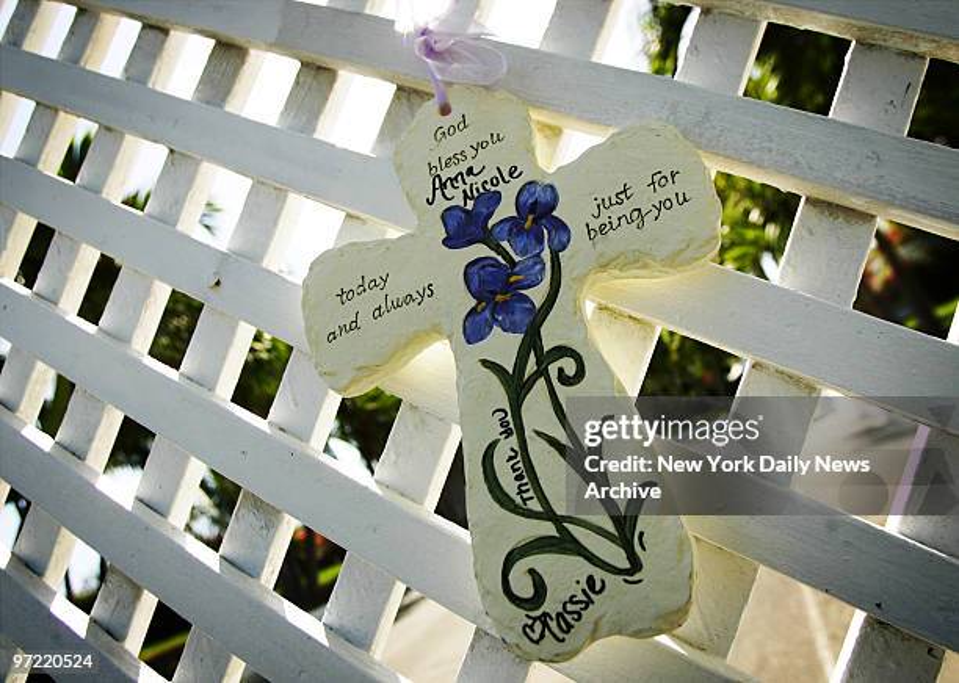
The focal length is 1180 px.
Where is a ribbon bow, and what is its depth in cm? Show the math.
Location: (456, 60)
Endpoints: (414, 46), (505, 72)
Apparent size = √((505 − 414)² + (72 − 46)²) = 95 px
True size ≈ 4.1 cm
Depth = focal length × true size ÷ apparent size = 1180 × 4.1 ÷ 95 = 50.9 cm
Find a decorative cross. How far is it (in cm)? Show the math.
Location: (524, 346)
Endpoints: (477, 88), (575, 652)
Apparent size = √((575 − 477)² + (652 − 88)²) = 572 px
True size ≈ 23.1 cm
Depth = focal length × true size ÷ apparent size = 1180 × 23.1 ÷ 572 = 47.7 cm
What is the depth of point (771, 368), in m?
0.48
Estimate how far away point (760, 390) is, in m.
0.48
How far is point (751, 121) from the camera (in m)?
0.48
